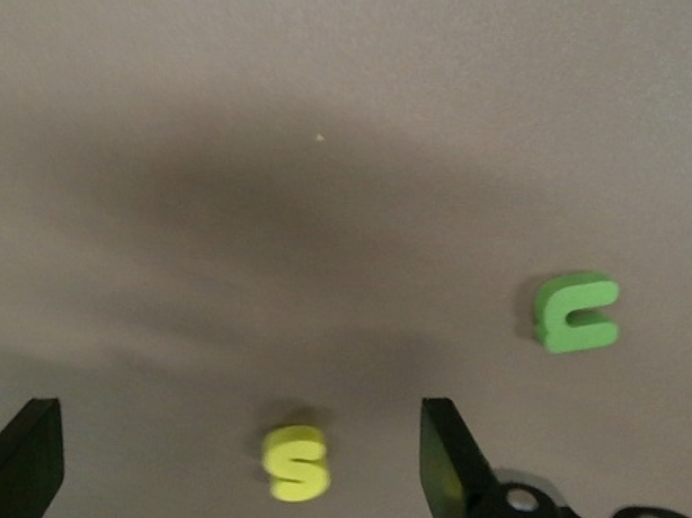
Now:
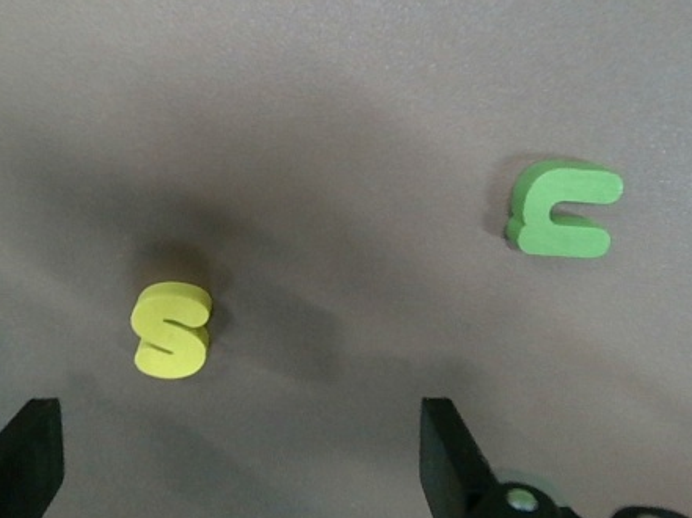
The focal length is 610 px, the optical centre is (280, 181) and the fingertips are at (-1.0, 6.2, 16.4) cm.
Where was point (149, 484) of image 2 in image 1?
out of view
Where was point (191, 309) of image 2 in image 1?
[311, 448]
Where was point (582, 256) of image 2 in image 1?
[598, 346]
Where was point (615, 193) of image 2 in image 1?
[614, 295]
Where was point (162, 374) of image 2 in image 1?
[297, 498]
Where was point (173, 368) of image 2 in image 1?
[305, 492]
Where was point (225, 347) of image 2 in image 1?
[339, 465]
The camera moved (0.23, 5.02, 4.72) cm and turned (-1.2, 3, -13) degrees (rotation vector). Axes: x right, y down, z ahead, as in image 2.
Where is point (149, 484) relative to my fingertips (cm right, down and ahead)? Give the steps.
Match in image 1: out of view, so can't triangulate
Depth by eye ≈ 17.8 cm
Right of the camera = (x - centre x) * depth / focal length = (149 - 280) * 17.8 / 610 = -3.8 cm
Down from the camera = (y - centre y) * depth / focal length = (484 - 181) * 17.8 / 610 = 8.8 cm
From the fingertips = (right, down, depth) - fingertips = (-3.8, 8.8, 17.8) - (-1.0, 6.2, 16.4) = (-2.8, 2.6, 1.4) cm
Between the fingers? no
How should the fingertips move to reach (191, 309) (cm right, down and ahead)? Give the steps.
Match in image 1: (311, 448)
Lens distortion: small
Without the rotation = (311, 448) rotated by (1.2, -3, 13) degrees = (220, 430)
Parallax in y = 430 - 309 = 121 px
Pixels from centre = 430 - 181 = 249 px
Depth = (focal length * move down - pixels from centre * move ahead) / parallax = (610 * 5.02 - 249 * 4.72) / 121 = (3062.2 - 1175.28) / 121 = 1886.92 / 121 = 15.6 cm
Right of the camera = (x - centre x) * depth / focal length = (191 - 280) * 15.6 / 610 = -2.3 cm
Down from the camera = (y - centre y) * depth / focal length = (309 - 181) * 15.6 / 610 = 3.3 cm
From the fingertips = (right, down, depth) - fingertips = (-2.3, 3.3, 15.6) - (-1.0, 6.2, 16.4) = (-1.3, -2.9, -0.8) cm
Between the fingers? no
